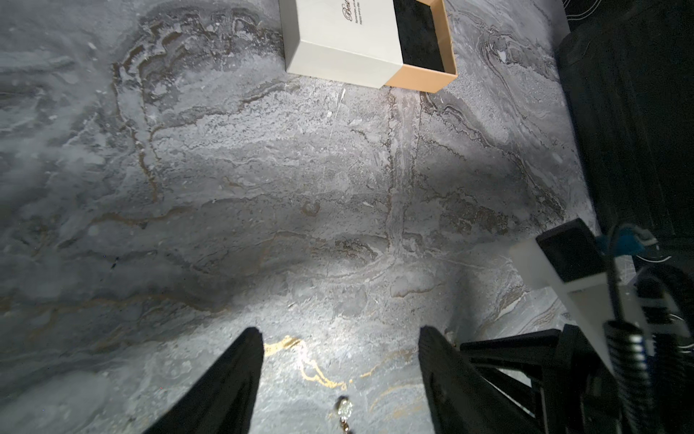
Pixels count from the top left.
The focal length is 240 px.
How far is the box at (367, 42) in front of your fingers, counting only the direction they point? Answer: 16.0 cm
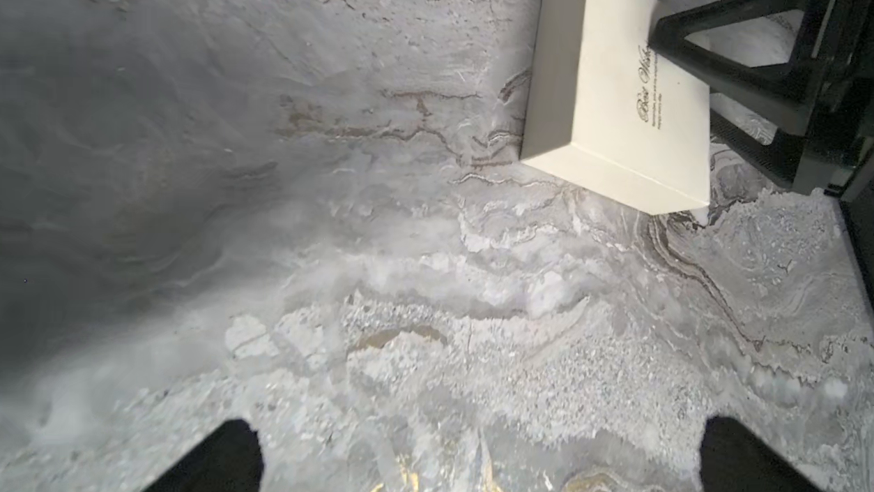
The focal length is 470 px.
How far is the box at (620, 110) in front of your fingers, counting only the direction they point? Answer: 14.7 cm
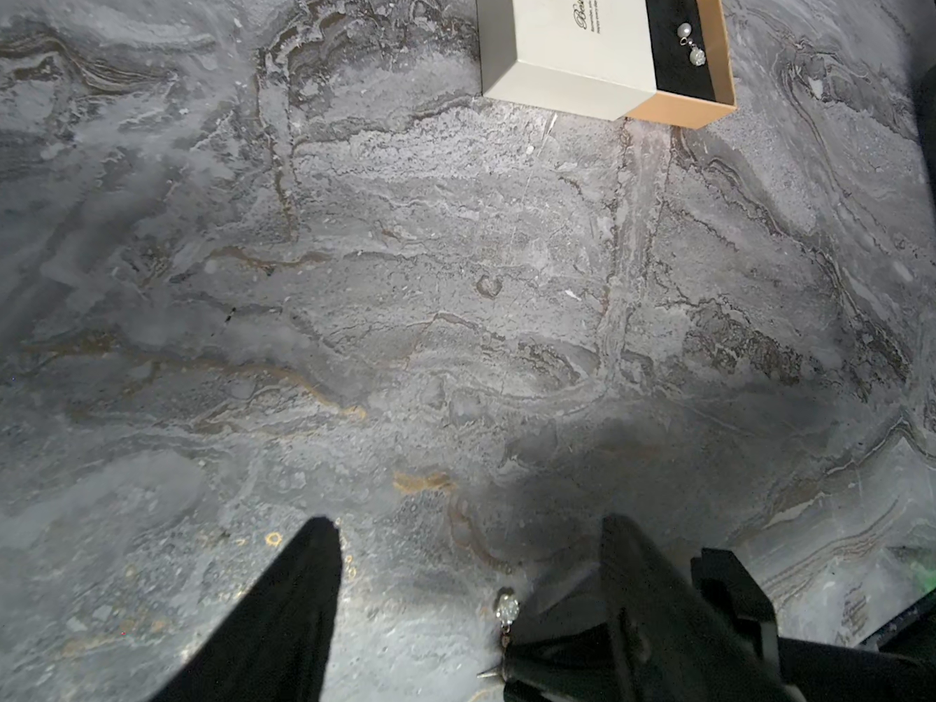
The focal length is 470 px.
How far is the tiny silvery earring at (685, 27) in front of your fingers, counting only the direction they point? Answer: 27.1 cm
